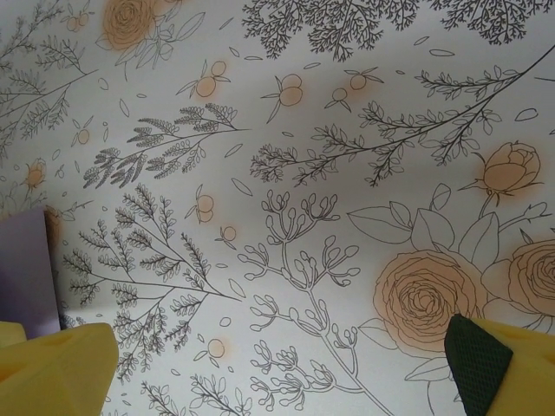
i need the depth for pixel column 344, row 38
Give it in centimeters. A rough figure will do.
The depth is 15 cm.
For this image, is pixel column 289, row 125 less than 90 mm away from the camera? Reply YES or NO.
NO
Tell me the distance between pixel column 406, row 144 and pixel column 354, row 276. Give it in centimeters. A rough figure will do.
Close to 6 cm.
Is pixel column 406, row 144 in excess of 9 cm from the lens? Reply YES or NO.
YES
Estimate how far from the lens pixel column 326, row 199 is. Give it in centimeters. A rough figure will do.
Looks like 15 cm.
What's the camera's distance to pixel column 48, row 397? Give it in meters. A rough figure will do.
It's roughly 0.07 m from the lens.
